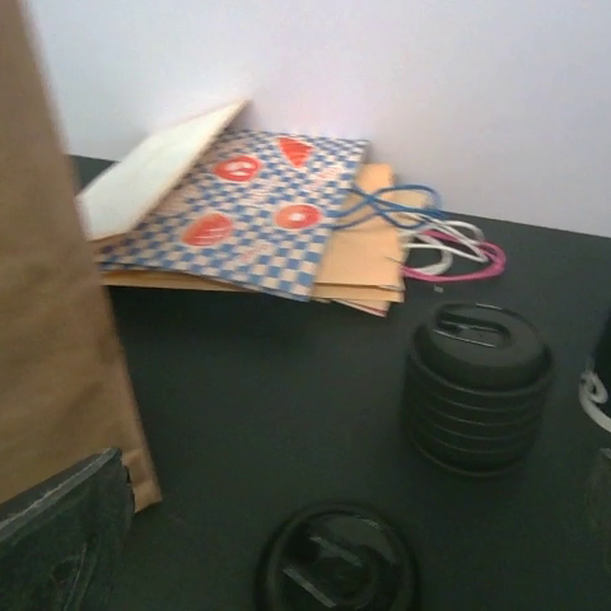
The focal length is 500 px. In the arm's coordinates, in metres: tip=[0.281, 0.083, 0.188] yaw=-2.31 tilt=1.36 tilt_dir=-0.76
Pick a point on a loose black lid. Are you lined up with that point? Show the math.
Loose black lid: pixel (337, 558)
Where the gripper would land if lowered straight down: below the picture
Error right in the picture ≈ 0.002 m
Error up in the picture ≈ 0.061 m
Picture right, in the arm's axes = (cos(yaw), sin(yaw)) = (cos(-2.31), sin(-2.31)) = (-0.674, -0.739)
Picture up, in the arm's axes = (-sin(yaw), cos(yaw)) = (0.739, -0.674)
Move = error right × picture right + error up × picture up = 0.002 × (-0.674, -0.739) + 0.061 × (0.739, -0.674) = (0.044, -0.043) m
New position = tip + move = (0.281, 0.083) + (0.044, -0.043) = (0.325, 0.040) m
Length of the move = √(0.044² + (-0.043)²) = 0.062 m
Lined up (within 0.02 m)? 0.062 ≥ 0.02, so no
